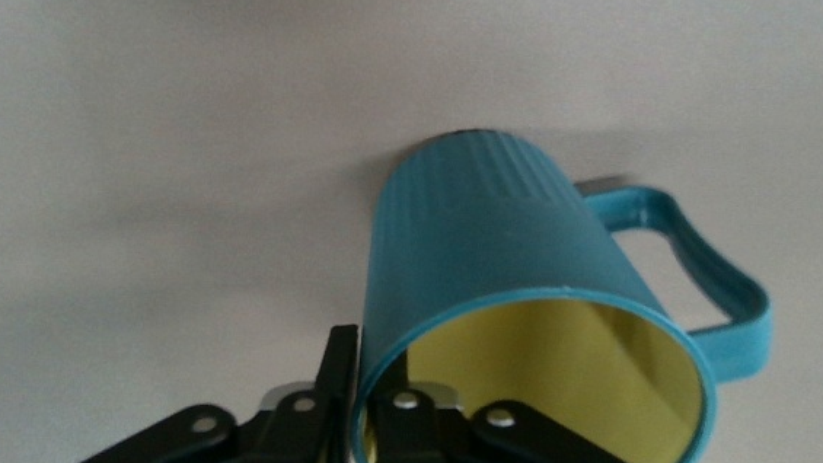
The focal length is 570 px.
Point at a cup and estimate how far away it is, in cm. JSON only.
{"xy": [506, 291], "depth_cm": 12.1}
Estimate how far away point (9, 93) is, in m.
0.19
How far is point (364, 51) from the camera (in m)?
0.18
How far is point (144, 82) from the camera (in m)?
0.19
